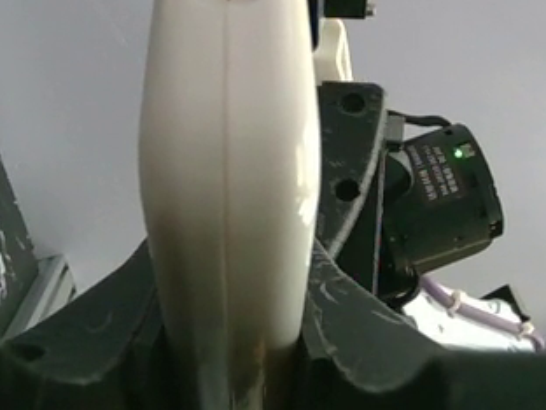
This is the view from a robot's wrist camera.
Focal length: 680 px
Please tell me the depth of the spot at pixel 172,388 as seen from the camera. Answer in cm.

10.1 cm

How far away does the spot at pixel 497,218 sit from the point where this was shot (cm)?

30.9 cm

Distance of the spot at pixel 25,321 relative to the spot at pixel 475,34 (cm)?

56.0 cm

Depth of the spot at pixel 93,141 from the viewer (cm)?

75.3 cm

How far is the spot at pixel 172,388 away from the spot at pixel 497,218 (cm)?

23.8 cm

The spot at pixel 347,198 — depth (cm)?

21.6 cm

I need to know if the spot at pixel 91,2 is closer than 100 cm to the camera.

yes

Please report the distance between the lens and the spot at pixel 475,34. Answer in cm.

75.6 cm

